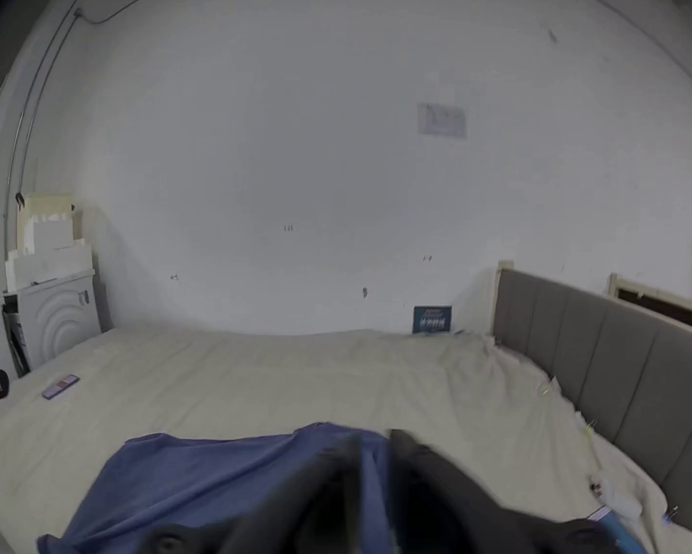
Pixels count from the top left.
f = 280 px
<question>the depth at pixel (217, 267) (inches)? Just the number.</question>
<answer>49.4</answer>
<question>In the actual world, pixel (321, 325) is how far from pixel (446, 439) (inches)? Just the number.</question>
<answer>33.4</answer>
<question>So is pixel (321, 325) further from the camera than 23 inches, would you say? Reply YES or NO.</question>
<answer>YES</answer>
<question>Looking at this photo, what's the depth of pixel (446, 439) (inches)? Just the number.</question>
<answer>18.6</answer>
<question>what is distance of pixel (138, 377) to the camera
In inches, please. Just the number.</question>
<answer>28.5</answer>
<question>Estimate depth: pixel (192, 342). In inches, please. Just the number.</question>
<answer>41.9</answer>
<question>What depth would a depth sensor at the camera report for pixel (418, 85) (inches)? Just the number.</question>
<answer>42.3</answer>
<question>the depth at pixel (537, 240) (inches)? Just the number.</question>
<answer>44.3</answer>
